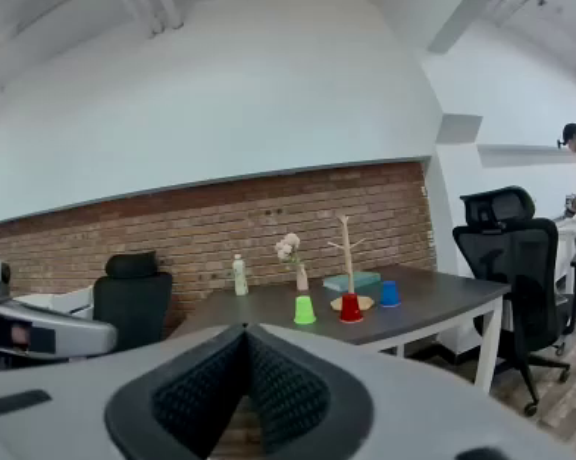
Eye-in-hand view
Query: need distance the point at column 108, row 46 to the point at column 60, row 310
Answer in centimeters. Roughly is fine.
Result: About 214 cm
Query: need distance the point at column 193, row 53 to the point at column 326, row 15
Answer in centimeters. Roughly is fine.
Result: About 112 cm
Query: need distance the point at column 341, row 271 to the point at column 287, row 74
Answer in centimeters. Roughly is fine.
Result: About 133 cm
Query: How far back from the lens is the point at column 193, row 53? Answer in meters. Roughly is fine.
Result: About 1.22 m
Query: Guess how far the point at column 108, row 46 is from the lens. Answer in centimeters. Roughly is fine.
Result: About 114 cm
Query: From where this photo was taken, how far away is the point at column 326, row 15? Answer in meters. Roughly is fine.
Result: About 1.35 m
